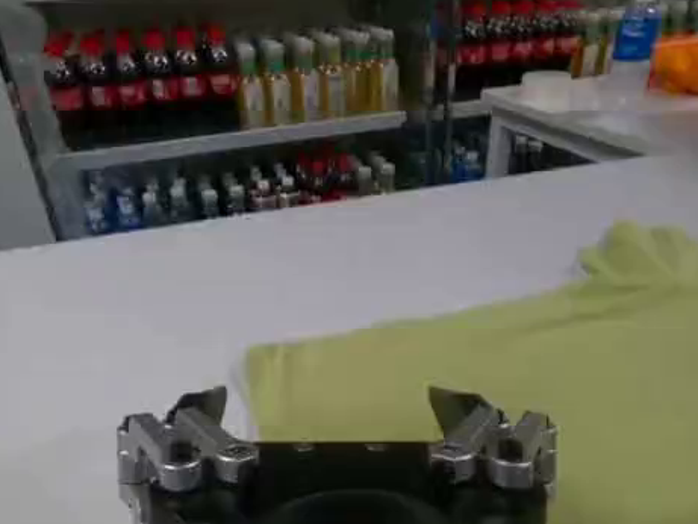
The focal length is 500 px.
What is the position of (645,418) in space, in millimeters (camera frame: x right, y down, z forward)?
(171, 91, 304)

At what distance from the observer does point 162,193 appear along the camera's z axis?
4.335 feet

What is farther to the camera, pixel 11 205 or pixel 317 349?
pixel 11 205

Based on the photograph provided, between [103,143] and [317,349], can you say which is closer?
[317,349]

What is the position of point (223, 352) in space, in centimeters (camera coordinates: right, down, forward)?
(-9.7, 6.9, 37.3)

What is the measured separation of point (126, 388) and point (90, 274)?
19.7 centimetres

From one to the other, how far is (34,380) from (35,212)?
1.636m

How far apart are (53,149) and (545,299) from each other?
3.734 ft

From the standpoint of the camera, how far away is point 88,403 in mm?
324

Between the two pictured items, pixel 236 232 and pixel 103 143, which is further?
pixel 103 143

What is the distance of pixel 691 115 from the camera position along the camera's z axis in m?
0.966

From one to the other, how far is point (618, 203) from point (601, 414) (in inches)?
14.92

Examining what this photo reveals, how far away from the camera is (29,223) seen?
1699 mm

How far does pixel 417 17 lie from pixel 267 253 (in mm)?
965

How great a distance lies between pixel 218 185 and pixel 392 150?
51.9 centimetres

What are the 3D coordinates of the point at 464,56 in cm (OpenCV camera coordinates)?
(30.4, -55.0, 138.9)

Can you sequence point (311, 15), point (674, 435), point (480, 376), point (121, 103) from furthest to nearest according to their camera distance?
point (311, 15), point (121, 103), point (480, 376), point (674, 435)

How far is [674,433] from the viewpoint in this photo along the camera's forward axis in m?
0.294

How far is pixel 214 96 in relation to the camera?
3.989ft

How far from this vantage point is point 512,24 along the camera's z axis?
55.67 inches

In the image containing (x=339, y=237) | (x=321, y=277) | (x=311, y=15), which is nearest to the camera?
(x=321, y=277)

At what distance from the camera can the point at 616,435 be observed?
0.293m

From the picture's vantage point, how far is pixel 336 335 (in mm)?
383
